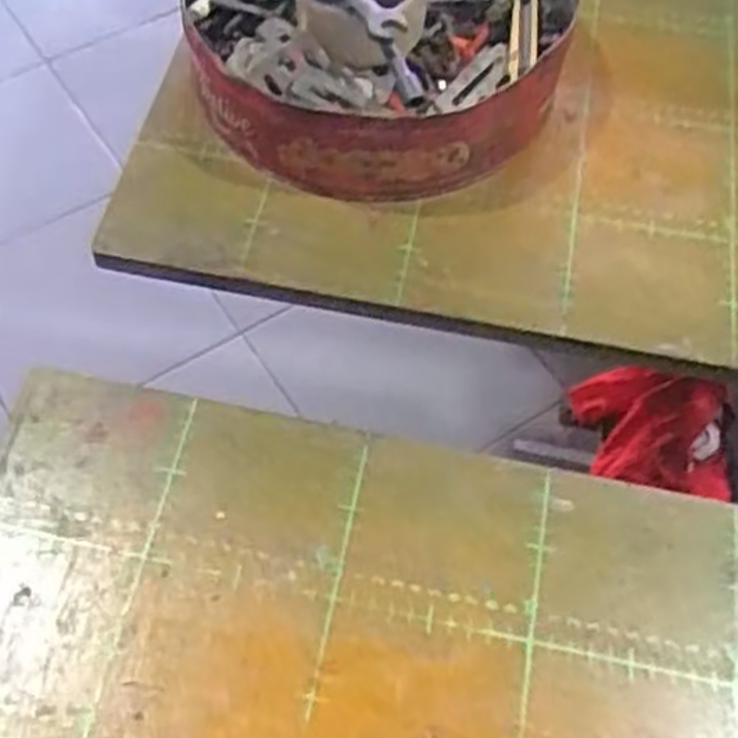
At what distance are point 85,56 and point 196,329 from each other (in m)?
0.76

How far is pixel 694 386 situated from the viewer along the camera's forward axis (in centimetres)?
114.7

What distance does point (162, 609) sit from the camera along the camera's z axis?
0.50 meters

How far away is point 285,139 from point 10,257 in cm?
118.6

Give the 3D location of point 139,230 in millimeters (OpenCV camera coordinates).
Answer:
(-149, -90, 627)

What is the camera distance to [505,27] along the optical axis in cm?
68.5

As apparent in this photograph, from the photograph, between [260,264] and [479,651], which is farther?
[260,264]

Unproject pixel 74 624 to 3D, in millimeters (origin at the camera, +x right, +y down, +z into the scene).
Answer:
(-151, 131, 495)

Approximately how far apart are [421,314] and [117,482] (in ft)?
0.69

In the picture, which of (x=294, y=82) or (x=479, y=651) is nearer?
(x=479, y=651)

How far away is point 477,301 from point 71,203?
1301 millimetres

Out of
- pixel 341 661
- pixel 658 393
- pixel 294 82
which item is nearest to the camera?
pixel 341 661

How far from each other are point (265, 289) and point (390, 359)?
97.9 cm

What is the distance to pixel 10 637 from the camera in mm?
490

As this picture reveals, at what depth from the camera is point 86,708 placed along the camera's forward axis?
47.6 cm

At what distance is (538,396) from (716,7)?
2.725ft

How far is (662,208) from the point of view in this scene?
2.129 ft

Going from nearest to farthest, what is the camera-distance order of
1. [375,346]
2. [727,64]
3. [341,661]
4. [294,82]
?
[341,661]
[294,82]
[727,64]
[375,346]

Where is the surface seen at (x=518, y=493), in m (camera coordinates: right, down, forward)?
(0.081, 0.067, 0.537)

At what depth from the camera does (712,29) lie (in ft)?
2.39

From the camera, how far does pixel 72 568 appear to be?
1.669ft

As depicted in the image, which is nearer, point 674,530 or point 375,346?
point 674,530

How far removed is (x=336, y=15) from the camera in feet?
2.10
